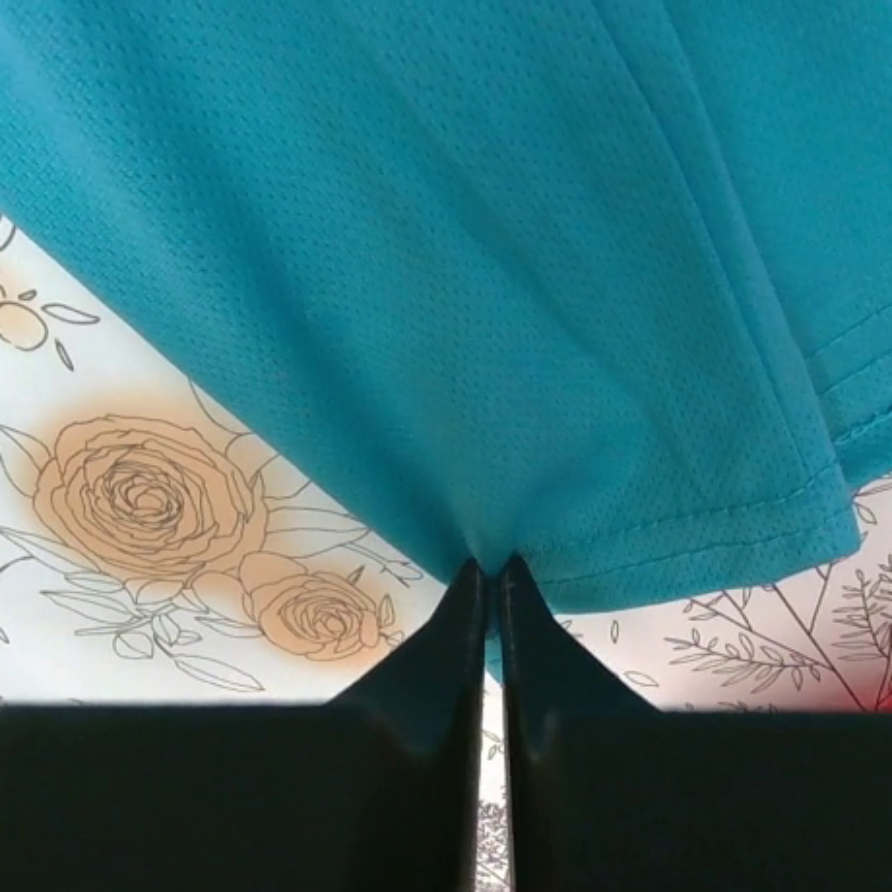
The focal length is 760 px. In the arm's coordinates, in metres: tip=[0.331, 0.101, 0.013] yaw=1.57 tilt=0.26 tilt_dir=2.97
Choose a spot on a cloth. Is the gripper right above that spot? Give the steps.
Cloth: pixel (592, 289)
Going straight down, the gripper lands at: (493, 562)
Offset right in the picture ≈ 0.016 m
Offset up in the picture ≈ 0.058 m
Picture right, in the arm's axes = (cos(yaw), sin(yaw)) = (cos(1.57), sin(1.57)) = (0.001, 1.000)
Picture up, in the arm's axes = (-sin(yaw), cos(yaw)) = (-1.000, 0.001)
Move = offset right × picture right + offset up × picture up = 0.016 × (0.001, 1.000) + 0.058 × (-1.000, 0.001) = (-0.058, 0.016) m
New position = tip + move = (0.331, 0.101) + (-0.058, 0.016) = (0.273, 0.117) m
Length of the move = √((-0.058)² + 0.016²) = 0.060 m
Lined up (within 0.02 m)? 0.060 ≥ 0.02, so no
